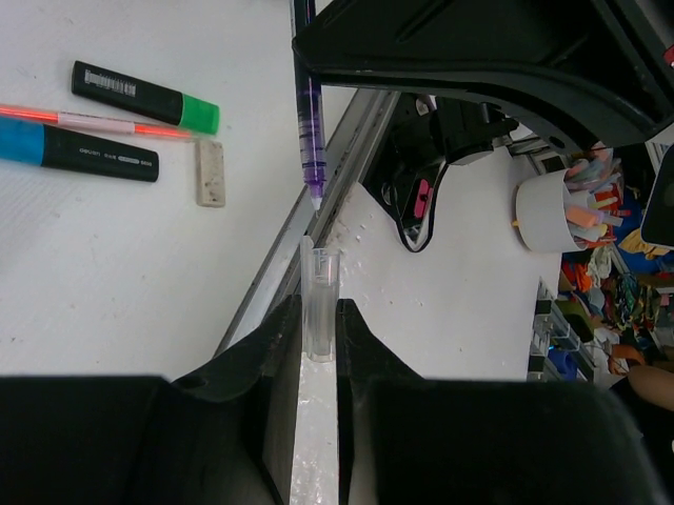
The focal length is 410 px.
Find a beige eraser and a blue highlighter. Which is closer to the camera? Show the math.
Beige eraser: at (209, 149), depth ~ 33.5 cm
Blue highlighter: at (38, 144), depth ~ 24.9 cm
Comparison: 24.9 < 33.5
Answer: blue highlighter
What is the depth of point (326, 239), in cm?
42.7
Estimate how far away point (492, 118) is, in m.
0.423
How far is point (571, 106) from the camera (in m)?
0.140
